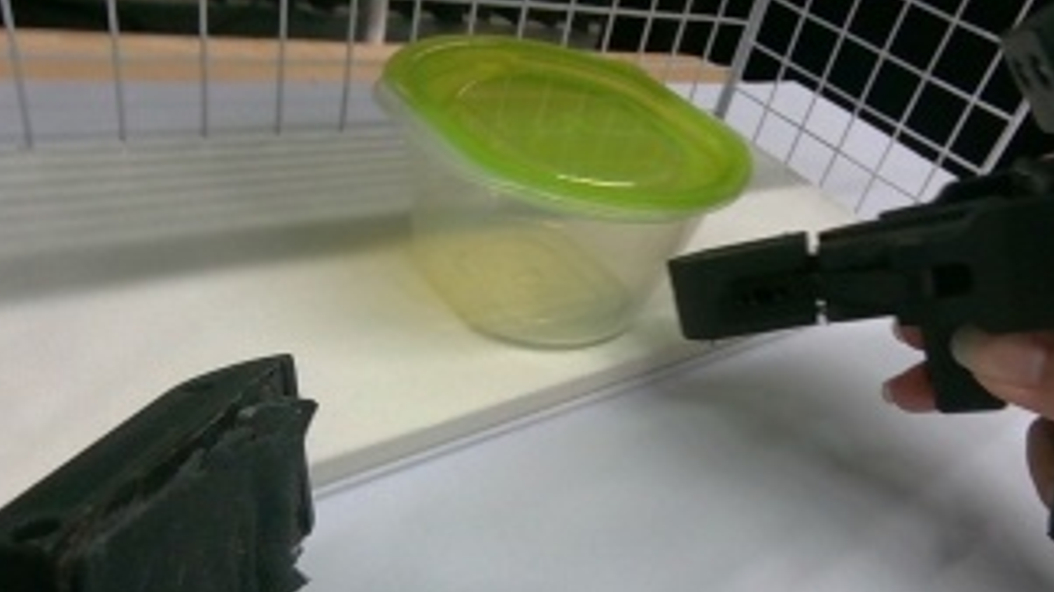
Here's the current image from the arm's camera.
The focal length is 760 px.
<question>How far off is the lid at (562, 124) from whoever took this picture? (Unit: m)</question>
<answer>about 0.231 m</answer>
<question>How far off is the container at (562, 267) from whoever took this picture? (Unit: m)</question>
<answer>about 0.209 m</answer>
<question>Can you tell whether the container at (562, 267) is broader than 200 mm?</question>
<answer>no</answer>
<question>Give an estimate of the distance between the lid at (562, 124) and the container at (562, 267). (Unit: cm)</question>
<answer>about 5.1 cm</answer>
